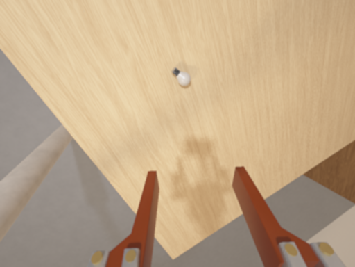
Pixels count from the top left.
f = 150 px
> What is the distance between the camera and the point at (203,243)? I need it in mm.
2088mm.
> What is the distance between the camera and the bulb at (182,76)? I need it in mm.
269mm.
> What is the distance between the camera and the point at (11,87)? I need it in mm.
882mm.
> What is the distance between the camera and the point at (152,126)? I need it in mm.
306mm.
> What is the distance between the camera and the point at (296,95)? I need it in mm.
411mm.
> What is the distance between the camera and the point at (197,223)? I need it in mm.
464mm.
